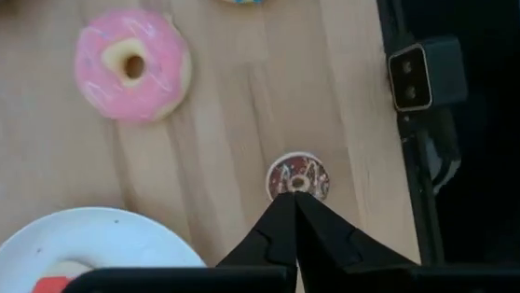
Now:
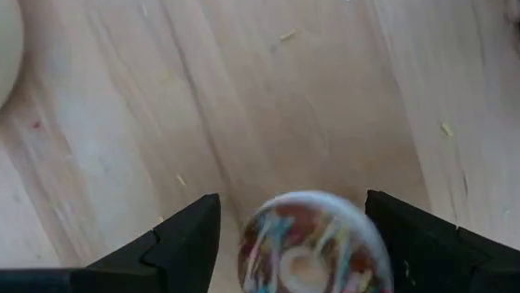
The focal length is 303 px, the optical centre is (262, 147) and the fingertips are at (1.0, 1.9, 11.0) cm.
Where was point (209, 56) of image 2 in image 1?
[265, 102]
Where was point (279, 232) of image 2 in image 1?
[288, 170]
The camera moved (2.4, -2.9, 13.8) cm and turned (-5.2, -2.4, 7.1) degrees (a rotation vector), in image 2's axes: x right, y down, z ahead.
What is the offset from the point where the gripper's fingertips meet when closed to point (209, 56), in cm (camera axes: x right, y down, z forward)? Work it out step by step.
Match in image 1: (265, 102)
Lens distortion: small
Corrected for the turn = (265, 102) rotated by (5.2, 2.4, -7.1) degrees = (270, 73)
Shift in x = 270 - 209 = 61 px
Pixels from centre = 270 - 262 = 8 px
Depth = (focal length · move right - pixels from centre · move ahead) / shift = (303 · 2.4 - 8 · 13.8) / 61 = (727.2 - 110.4) / 61 = 616.8 / 61 = 10.1 cm
Right of the camera = (x - centre x) · depth / focal length = (209 - 262) · 10.1 / 303 = -1.8 cm
Down from the camera = (y - centre y) · depth / focal length = (56 - 147) · 10.1 / 303 = -3.0 cm
From the fingertips = (right, down, depth) - fingertips = (-1.8, -3.0, 10.1) - (1.0, 1.9, 11.0) = (-2.8, -4.9, -0.9) cm
Between the fingers? no
